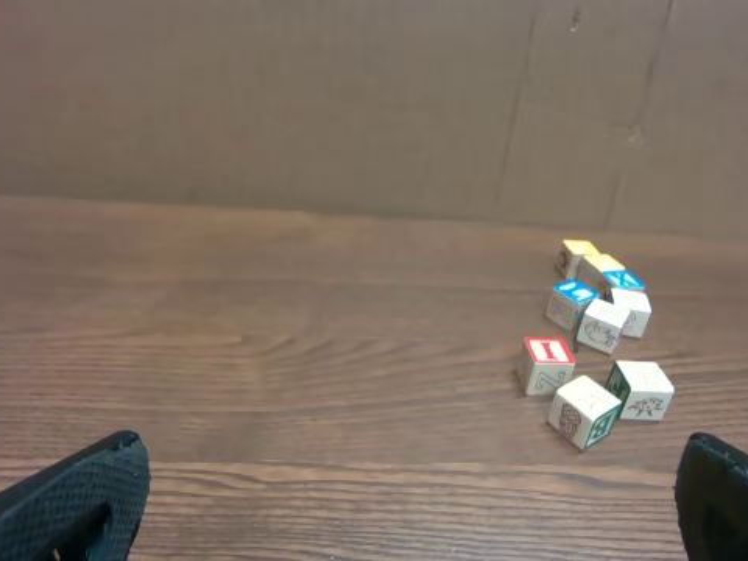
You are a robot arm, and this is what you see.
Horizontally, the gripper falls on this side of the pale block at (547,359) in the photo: left
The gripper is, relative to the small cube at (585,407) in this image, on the left.
